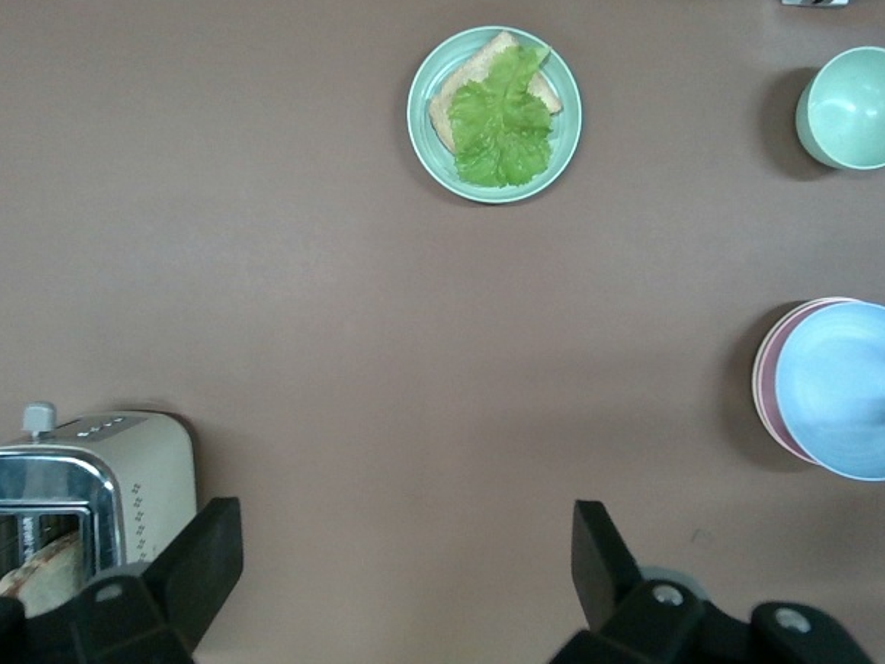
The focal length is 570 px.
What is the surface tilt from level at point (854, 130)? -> 3 degrees
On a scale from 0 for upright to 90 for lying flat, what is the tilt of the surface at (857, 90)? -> 69 degrees
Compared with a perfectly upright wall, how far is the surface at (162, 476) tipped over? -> 3 degrees
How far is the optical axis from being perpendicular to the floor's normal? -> 86 degrees
